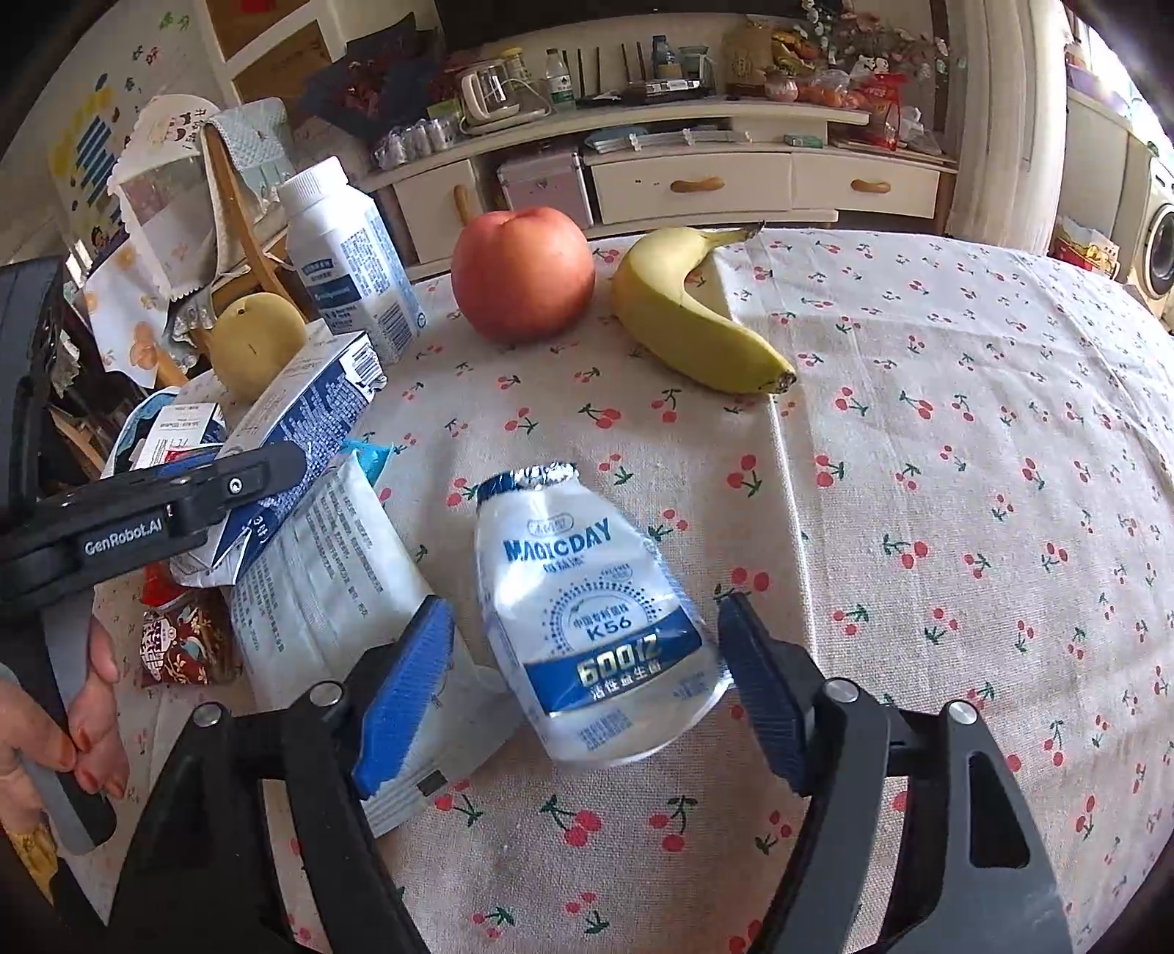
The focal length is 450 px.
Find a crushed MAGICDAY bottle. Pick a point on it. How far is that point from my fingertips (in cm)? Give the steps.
Where the fingertips would meet: pixel (594, 610), depth: about 12.9 cm
Crushed MAGICDAY bottle: pixel (595, 624), depth: about 10.4 cm
Forward = object depth - fingertip depth = 10.4 - 12.9 = -2.5 cm
Right of the fingertips: about 0.0 cm
Down from the fingertips: about -0.4 cm
Distance = sqrt(forward^2 + right^2 + down^2) = sqrt((-2.5)^2 + 0.0^2 + (-0.4)^2) = 2.5 cm
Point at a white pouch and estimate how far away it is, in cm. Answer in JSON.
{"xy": [331, 588], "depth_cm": 13.0}
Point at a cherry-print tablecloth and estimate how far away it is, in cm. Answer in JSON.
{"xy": [954, 514], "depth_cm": 12.8}
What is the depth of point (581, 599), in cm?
10.9
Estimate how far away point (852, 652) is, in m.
0.113
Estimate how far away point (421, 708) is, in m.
0.087
